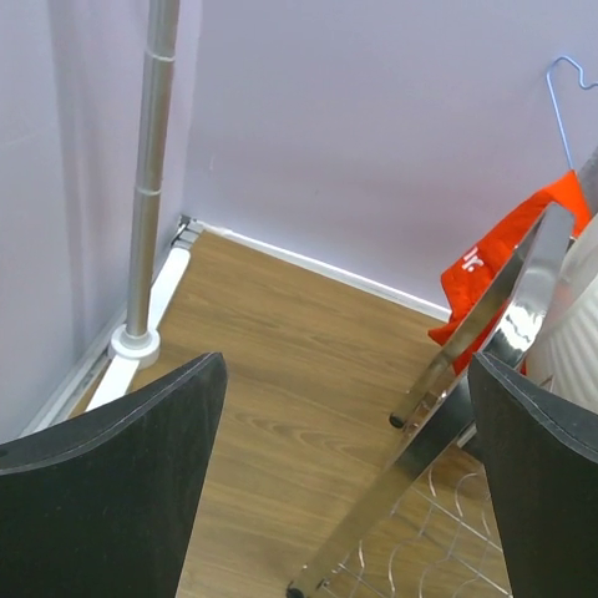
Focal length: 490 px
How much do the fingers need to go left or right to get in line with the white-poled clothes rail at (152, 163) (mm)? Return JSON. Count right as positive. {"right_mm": -182}
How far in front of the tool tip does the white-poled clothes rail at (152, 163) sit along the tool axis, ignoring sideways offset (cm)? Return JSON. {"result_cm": 28.9}
